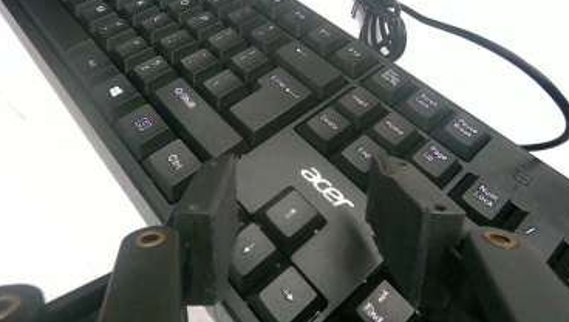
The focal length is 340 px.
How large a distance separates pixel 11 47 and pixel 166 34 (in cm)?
9.7

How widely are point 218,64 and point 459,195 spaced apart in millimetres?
114

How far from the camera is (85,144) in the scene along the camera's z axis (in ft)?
0.490

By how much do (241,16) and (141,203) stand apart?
0.353 ft

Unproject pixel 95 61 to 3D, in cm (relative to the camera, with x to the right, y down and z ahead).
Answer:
(-8.8, -4.7, 15.3)

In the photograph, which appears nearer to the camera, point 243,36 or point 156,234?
point 156,234

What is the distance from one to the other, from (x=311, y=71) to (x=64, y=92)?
0.122 m

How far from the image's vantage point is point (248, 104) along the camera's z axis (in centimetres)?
14.1

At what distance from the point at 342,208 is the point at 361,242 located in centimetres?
1.4

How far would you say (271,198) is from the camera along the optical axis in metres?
0.122

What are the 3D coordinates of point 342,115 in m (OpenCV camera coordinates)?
(0.024, -0.019, 0.143)

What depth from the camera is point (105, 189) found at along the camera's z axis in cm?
13.7

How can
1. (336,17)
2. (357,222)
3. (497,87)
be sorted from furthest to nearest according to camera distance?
(336,17)
(497,87)
(357,222)

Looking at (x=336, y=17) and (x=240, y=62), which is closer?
(x=240, y=62)

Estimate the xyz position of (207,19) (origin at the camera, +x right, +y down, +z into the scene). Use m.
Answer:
(-0.040, -0.073, 0.172)

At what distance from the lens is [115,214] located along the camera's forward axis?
13.1 centimetres

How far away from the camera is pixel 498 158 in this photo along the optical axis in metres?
0.136

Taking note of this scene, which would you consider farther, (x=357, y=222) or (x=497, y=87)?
(x=497, y=87)

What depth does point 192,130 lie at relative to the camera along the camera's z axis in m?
0.133

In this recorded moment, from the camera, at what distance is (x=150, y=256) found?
0.061 metres

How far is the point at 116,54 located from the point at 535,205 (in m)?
0.187

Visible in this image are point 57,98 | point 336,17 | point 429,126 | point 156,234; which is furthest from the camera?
point 336,17

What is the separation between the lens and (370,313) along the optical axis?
0.099m
